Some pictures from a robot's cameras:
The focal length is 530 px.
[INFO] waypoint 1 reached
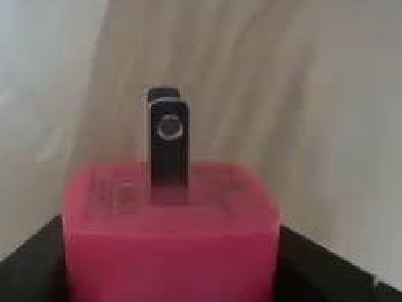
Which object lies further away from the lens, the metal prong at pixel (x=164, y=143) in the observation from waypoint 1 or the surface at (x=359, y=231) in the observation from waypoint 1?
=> the surface at (x=359, y=231) in the observation from waypoint 1
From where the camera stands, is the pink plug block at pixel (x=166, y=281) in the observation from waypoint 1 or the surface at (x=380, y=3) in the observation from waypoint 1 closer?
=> the pink plug block at pixel (x=166, y=281) in the observation from waypoint 1
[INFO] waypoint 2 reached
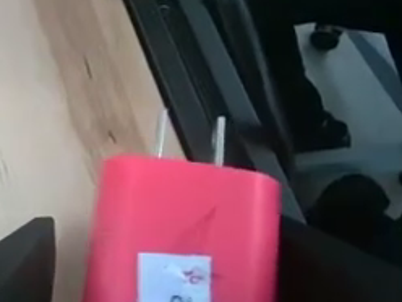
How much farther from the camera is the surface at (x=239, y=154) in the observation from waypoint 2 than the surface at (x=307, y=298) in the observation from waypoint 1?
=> 0.062 m
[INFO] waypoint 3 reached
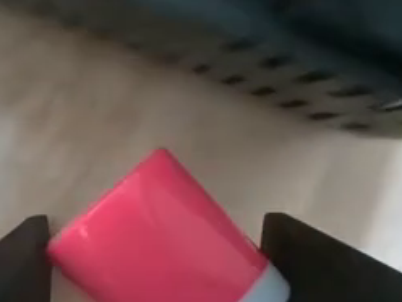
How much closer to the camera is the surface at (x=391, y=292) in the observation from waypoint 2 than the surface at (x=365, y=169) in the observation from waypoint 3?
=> 0.063 m
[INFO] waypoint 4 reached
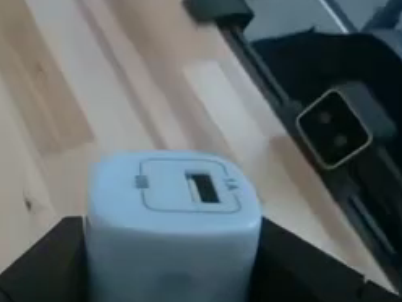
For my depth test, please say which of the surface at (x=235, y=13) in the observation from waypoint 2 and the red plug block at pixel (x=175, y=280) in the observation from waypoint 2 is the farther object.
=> the surface at (x=235, y=13) in the observation from waypoint 2
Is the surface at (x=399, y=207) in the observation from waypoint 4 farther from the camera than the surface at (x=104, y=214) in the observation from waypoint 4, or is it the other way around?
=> the surface at (x=399, y=207) in the observation from waypoint 4
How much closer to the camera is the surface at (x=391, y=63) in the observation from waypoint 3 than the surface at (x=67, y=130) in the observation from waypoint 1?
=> 0.040 m
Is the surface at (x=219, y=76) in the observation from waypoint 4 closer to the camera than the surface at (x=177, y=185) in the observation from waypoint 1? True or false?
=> false
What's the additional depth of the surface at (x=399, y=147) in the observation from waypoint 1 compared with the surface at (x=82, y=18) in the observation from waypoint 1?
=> about 0.021 m
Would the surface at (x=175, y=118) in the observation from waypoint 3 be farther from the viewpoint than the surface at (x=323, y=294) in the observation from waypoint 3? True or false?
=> true
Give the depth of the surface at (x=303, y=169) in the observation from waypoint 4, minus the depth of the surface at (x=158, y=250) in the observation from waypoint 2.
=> 0.297 m
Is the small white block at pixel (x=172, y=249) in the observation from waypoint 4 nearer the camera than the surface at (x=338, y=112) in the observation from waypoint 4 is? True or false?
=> true
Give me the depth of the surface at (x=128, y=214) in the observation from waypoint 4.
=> about 0.086 m
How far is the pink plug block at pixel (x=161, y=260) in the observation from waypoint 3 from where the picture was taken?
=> about 0.087 m
